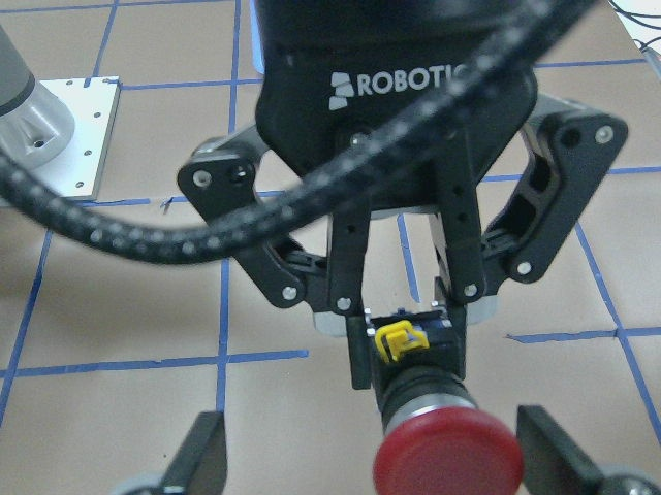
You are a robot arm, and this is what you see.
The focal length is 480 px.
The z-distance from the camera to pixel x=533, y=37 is 0.082 metres.
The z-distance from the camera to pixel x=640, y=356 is 0.557 metres.
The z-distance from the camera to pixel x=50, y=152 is 0.696 metres.
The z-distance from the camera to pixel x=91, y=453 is 0.504 metres.
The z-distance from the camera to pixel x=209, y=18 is 0.905 metres.
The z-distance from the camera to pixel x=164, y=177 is 0.697 metres.
